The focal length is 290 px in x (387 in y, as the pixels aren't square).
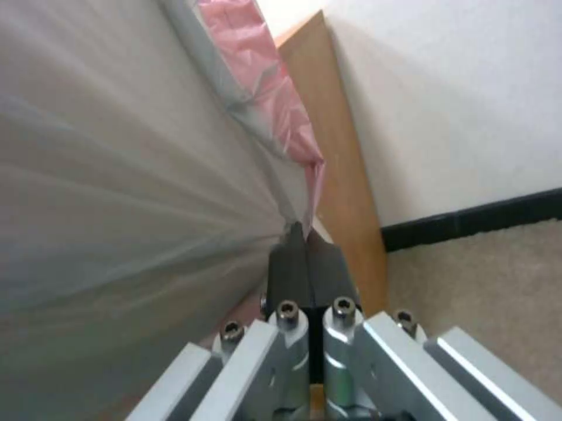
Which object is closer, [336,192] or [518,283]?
[336,192]

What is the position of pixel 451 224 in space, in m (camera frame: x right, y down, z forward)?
(0.382, 0.024, 0.634)

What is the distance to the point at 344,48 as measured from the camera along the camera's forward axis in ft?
1.781

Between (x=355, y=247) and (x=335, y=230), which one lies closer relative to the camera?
(x=335, y=230)

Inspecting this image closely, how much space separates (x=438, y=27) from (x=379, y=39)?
9.6 centimetres

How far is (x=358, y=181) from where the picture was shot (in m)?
0.575

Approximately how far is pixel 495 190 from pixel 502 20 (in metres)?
0.247

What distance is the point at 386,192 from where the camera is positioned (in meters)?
0.650

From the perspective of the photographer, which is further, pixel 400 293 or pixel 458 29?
pixel 400 293

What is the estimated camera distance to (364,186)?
614mm

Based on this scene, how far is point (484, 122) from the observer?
20.65 inches

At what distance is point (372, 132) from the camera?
597mm

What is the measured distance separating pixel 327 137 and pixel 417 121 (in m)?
0.234

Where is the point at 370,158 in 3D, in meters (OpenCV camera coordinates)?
(0.195, -0.087, 0.626)

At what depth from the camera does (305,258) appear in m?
0.124

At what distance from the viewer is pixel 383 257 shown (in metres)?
0.681

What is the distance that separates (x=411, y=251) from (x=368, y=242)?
169 millimetres
